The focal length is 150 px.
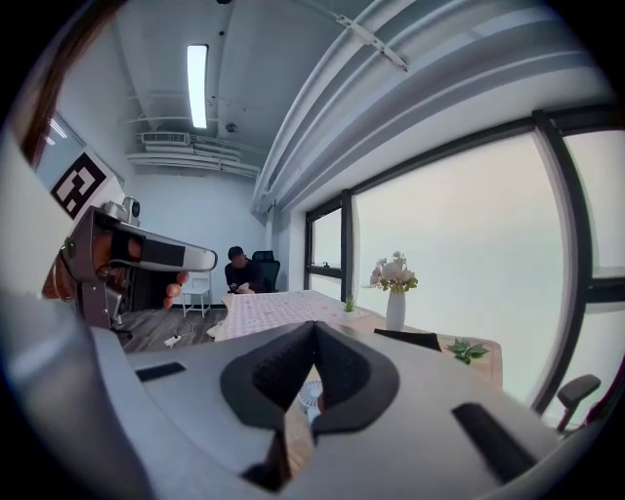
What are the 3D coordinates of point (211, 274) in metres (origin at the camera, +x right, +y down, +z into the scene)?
(-1.989, 0.467, 2.490)

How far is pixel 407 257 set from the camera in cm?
99.2

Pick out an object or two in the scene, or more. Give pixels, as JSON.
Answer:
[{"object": "fan", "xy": [307, 395]}]

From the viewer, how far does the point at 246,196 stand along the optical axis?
285.5 cm

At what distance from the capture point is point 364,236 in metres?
1.383

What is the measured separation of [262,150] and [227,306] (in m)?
3.011

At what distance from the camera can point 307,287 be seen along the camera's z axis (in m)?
2.298

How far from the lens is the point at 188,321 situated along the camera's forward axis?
1.772 metres

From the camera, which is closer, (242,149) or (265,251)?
(265,251)

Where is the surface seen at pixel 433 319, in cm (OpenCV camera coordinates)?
(77.7, 45.7, 77.2)

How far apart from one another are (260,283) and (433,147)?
6.943 ft

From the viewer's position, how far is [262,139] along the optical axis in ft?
7.702

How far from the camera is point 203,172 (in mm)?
2442

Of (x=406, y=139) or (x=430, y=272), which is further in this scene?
(x=430, y=272)

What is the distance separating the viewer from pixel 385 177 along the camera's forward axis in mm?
1104

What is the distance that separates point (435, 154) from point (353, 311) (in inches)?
44.19

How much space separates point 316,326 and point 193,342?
2162mm

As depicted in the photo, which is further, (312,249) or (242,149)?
(242,149)
